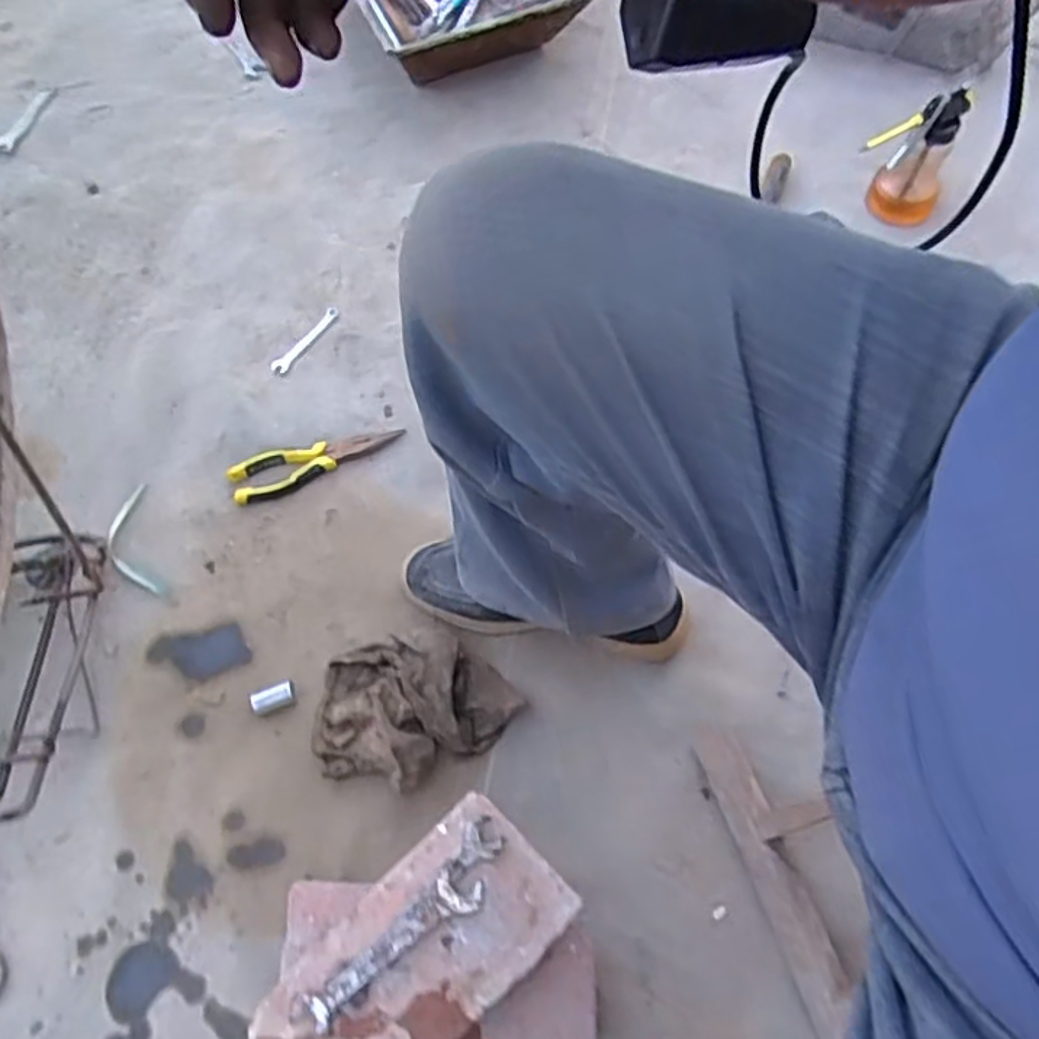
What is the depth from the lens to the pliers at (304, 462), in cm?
89.2
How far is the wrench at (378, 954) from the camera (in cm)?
57.6
